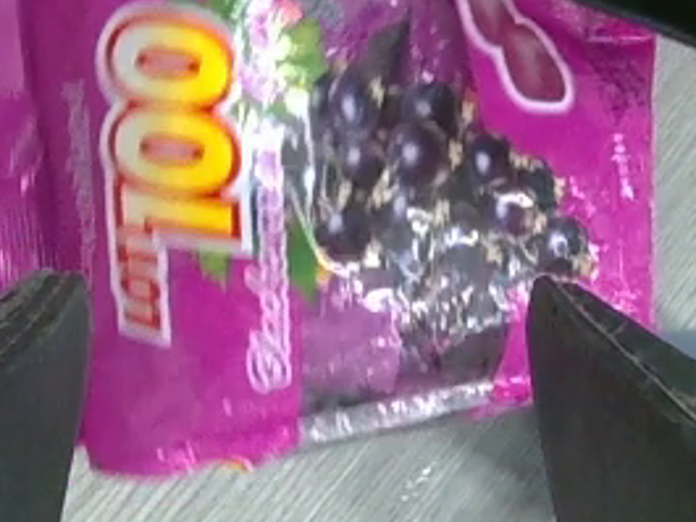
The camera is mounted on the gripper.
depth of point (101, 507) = 28 centimeters.
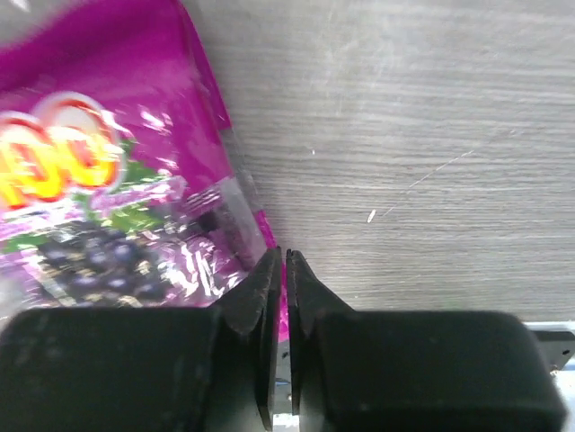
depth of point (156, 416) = 3 centimeters.
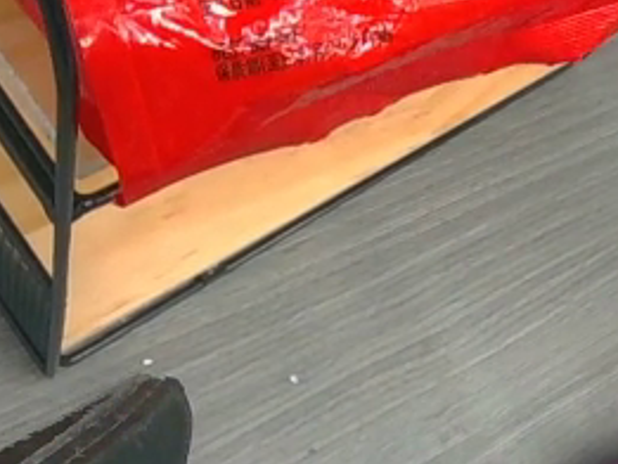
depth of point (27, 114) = 21 centimeters.
